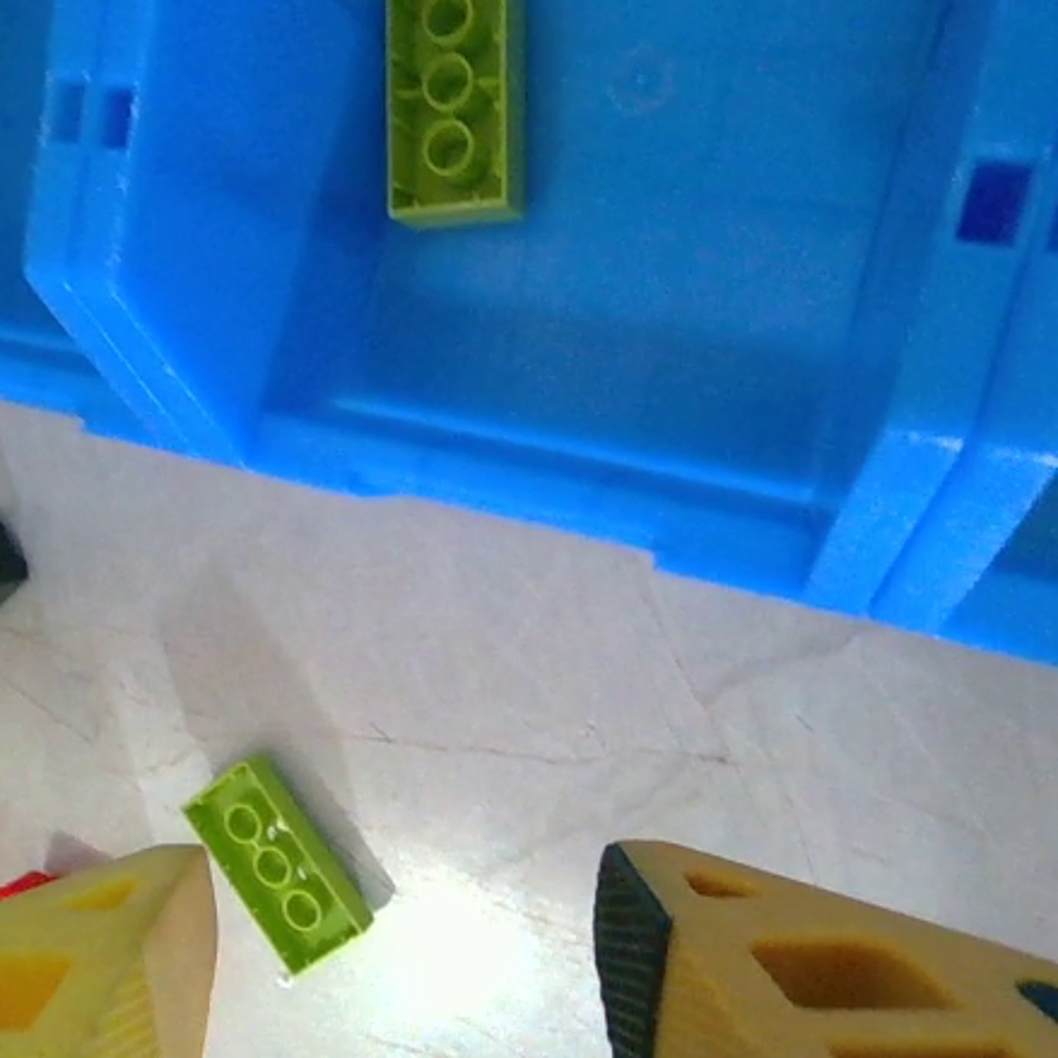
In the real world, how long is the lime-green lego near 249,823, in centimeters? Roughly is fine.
Around 6 cm long.
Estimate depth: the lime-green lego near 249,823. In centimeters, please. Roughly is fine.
Somewhere near 30 cm.
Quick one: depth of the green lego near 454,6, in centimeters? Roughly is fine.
Depth: 24 cm.
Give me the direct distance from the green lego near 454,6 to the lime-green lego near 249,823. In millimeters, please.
About 241 mm, straight-line.
